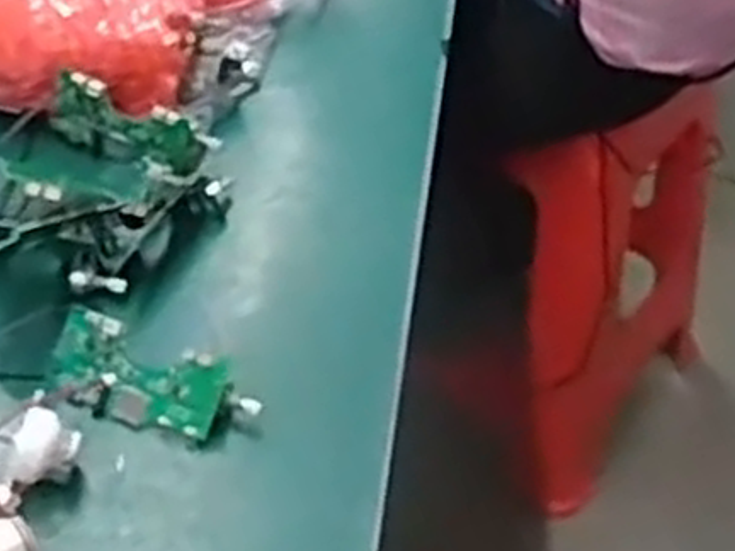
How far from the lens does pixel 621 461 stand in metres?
1.486

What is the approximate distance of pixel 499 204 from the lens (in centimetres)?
127.0

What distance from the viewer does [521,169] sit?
1.237m

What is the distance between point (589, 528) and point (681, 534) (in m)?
0.101

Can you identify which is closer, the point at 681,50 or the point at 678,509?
the point at 681,50

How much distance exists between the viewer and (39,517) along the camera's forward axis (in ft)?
1.712

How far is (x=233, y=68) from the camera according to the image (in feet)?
2.511

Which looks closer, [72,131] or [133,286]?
[133,286]

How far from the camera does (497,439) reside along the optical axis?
1.327 metres

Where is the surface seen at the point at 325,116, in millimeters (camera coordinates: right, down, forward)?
(-36, -132, 1030)

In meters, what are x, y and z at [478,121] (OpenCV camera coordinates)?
(0.103, -0.145, 1.181)

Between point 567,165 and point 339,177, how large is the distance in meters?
0.264

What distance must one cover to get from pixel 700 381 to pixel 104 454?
110.0 cm

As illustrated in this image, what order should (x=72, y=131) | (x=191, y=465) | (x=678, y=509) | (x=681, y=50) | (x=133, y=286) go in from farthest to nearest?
1. (x=678, y=509)
2. (x=681, y=50)
3. (x=72, y=131)
4. (x=133, y=286)
5. (x=191, y=465)

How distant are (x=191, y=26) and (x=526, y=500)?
0.764m

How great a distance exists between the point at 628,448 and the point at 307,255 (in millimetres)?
640

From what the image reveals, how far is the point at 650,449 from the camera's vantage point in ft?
4.859

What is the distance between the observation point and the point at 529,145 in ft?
3.967

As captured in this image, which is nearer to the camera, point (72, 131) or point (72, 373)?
point (72, 373)

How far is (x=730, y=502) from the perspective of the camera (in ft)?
4.616

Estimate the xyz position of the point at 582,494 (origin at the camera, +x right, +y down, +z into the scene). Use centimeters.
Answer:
(24.9, 25.5, 147.4)

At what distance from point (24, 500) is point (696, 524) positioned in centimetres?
103.1

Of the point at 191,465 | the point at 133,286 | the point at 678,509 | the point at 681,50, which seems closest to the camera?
the point at 191,465
